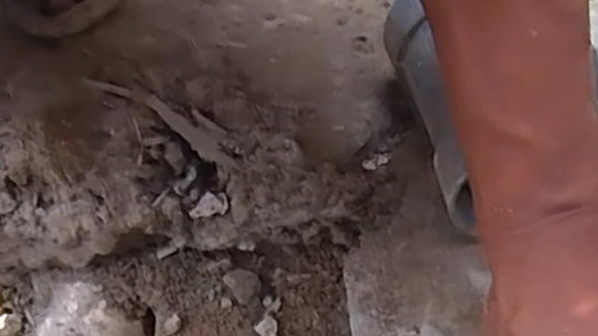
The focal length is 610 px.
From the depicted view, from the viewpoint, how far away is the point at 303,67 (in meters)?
0.51

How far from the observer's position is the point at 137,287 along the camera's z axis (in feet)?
1.82

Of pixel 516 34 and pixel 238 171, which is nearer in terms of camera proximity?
pixel 516 34

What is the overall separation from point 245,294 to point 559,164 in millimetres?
343

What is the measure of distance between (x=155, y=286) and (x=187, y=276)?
31mm

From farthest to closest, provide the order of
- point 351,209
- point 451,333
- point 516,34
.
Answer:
point 351,209 > point 451,333 > point 516,34

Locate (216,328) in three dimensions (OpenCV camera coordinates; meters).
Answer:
(-0.072, 0.140, 0.529)

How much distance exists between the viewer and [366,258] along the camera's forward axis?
1.565ft

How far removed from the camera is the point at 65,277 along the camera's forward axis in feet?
1.83

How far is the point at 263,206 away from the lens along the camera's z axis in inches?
19.86

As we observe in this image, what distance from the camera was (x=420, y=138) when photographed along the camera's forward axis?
1.529 feet

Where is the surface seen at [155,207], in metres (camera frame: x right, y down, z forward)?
(-0.124, 0.034, 0.518)

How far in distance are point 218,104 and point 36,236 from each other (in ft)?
0.66

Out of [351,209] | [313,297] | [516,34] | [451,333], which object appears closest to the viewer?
[516,34]

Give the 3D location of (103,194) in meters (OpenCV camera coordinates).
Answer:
(-0.169, 0.023, 0.513)

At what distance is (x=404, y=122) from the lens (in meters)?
0.48

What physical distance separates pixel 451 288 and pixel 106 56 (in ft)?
1.14

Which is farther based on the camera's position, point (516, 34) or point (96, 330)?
point (96, 330)

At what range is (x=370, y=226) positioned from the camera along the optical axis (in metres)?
0.49

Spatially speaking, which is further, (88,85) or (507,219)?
(88,85)

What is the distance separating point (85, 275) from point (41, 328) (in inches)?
2.41

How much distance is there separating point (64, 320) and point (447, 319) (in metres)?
0.34

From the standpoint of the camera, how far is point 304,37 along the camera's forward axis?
53.7 cm
